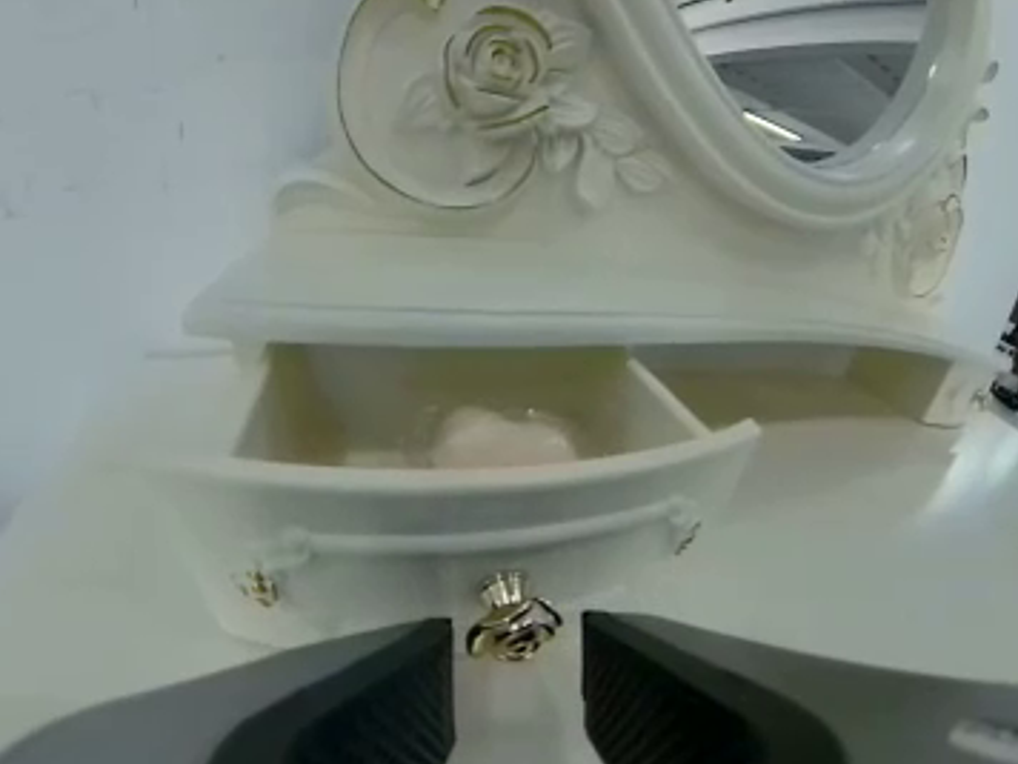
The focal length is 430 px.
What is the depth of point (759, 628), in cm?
15.3
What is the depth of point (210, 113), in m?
0.205
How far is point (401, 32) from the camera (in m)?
0.175
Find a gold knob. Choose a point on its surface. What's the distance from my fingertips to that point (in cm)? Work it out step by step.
Where the fingertips would meet: pixel (531, 618), depth ≈ 11.0 cm
Gold knob: pixel (513, 619), depth ≈ 8.4 cm
Ahead = object depth - fingertip depth = 8.4 - 11.0 = -2.6 cm
Right of the fingertips ≈ -0.6 cm
Down from the fingertips ≈ -1.2 cm
Straight-line distance = √(ahead² + right² + down²) = √((-2.6)² + (-0.6)² + (-1.2)²) = 2.9 cm
